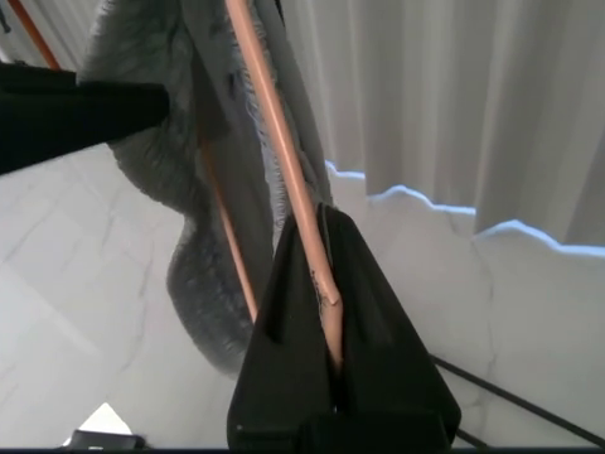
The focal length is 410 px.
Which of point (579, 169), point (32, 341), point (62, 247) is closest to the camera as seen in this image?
point (579, 169)

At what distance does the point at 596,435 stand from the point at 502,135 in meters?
0.765

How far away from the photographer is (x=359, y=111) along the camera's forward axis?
1.380 metres

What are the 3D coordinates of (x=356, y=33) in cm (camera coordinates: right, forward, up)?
(15.6, 120.0, 57.0)

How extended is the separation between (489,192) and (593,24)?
51.7cm

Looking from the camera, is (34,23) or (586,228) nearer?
(586,228)

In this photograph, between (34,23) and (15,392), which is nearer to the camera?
(15,392)

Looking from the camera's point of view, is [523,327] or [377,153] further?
[377,153]

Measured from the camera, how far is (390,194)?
5.225ft

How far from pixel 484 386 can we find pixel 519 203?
0.589 m

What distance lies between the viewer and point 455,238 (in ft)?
4.581

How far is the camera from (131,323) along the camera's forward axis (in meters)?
1.378

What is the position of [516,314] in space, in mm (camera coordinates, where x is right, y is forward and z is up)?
(602, 1177, -248)

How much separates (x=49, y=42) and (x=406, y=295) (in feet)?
9.108

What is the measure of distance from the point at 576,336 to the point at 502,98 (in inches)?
25.91

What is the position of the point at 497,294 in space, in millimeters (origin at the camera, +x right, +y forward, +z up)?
(574, 1230, -200)

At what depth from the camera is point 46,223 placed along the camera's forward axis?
184.3cm

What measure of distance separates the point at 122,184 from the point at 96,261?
0.513m

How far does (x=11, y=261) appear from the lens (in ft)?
5.515

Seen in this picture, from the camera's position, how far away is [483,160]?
1.242m

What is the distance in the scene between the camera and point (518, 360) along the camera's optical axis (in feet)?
3.577

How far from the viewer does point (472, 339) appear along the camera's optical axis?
3.769 feet

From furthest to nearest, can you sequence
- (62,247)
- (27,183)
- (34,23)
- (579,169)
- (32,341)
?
(34,23) → (27,183) → (62,247) → (32,341) → (579,169)
